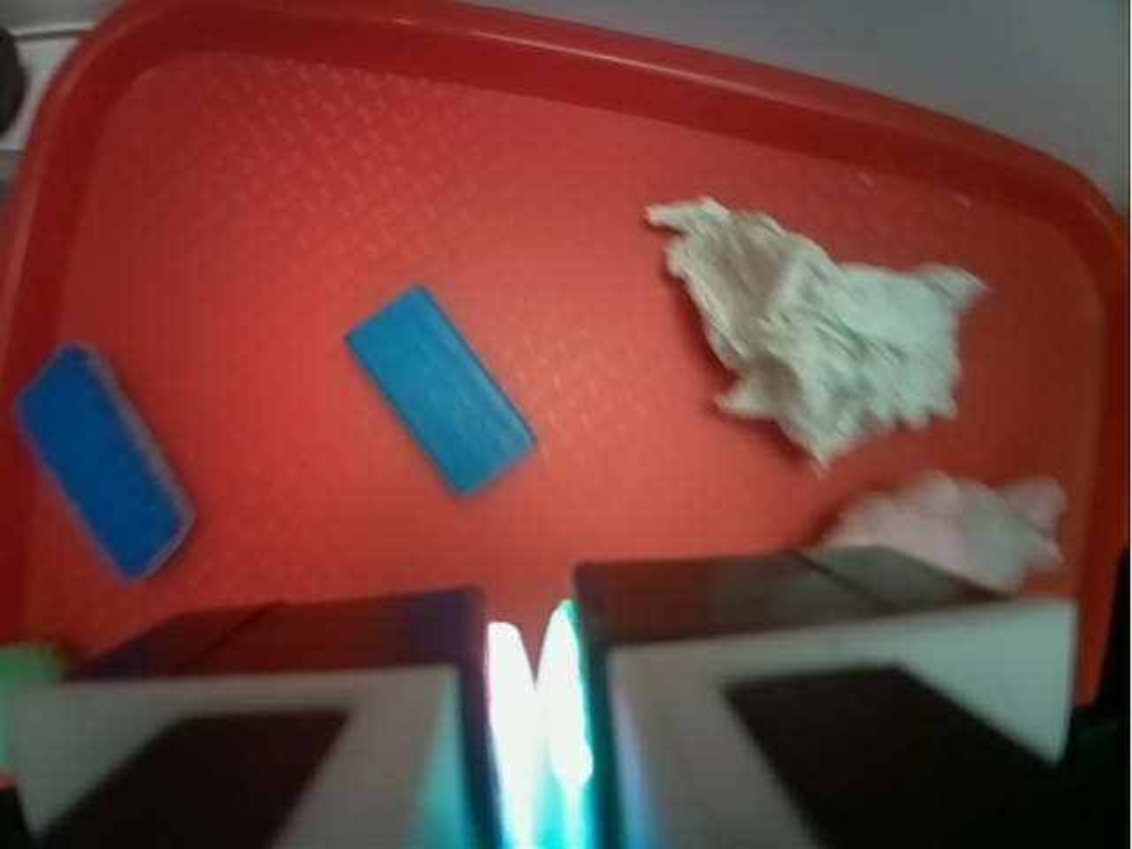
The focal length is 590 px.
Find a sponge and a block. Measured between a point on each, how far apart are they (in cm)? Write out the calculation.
Sponge: at (105, 460), depth ≈ 16.6 cm
Block: at (439, 391), depth ≈ 17.6 cm
Offset across the image ≈ 10.1 cm
Depth offset = 17.6 - 16.6 = 1.0 cm
Straight-line distance = √(offset across the image² + depth offset²) = √(10.1² + 1.0²) = 10.1 cm
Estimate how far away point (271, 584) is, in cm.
18.2
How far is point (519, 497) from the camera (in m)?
0.187
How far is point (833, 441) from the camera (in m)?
0.171
